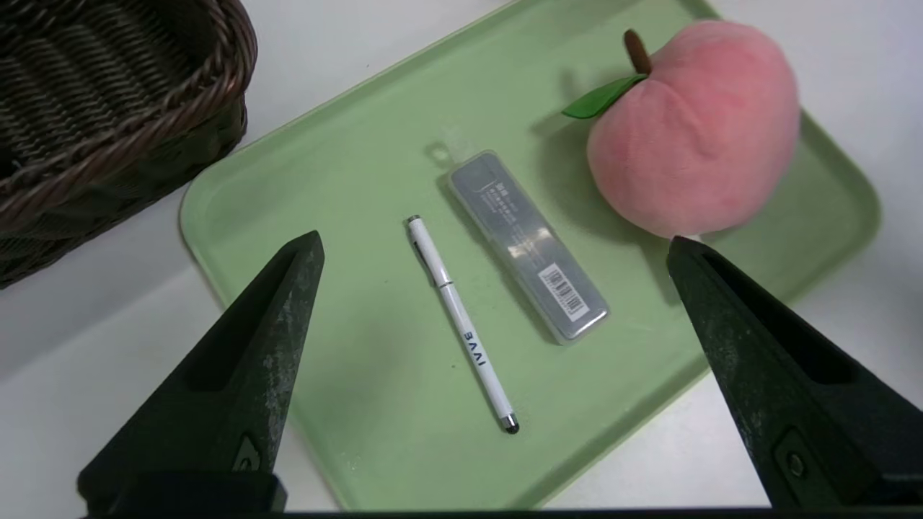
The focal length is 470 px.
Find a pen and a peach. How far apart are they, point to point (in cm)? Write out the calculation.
Pen: at (461, 325), depth ≈ 27.0 cm
Peach: at (692, 129), depth ≈ 22.5 cm
Difference across the image ≈ 15.1 cm
Depth difference = 27.0 − 22.5 = 4.5 cm
Total distance = √(difference across the image² + depth difference²) = √(15.1² + 4.5²) = 15.8 cm
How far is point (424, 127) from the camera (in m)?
0.306
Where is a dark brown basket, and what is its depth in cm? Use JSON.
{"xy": [107, 107], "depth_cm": 29.2}
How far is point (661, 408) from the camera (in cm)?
26.2
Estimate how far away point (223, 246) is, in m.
0.281
